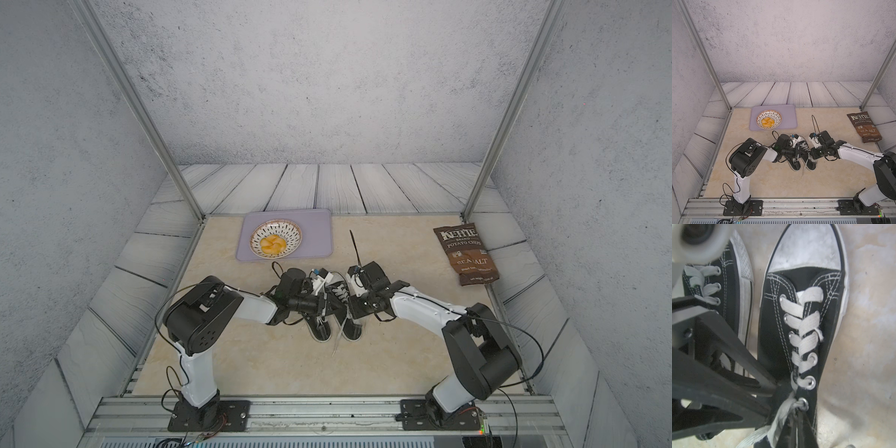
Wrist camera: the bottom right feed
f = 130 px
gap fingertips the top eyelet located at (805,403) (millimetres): 11
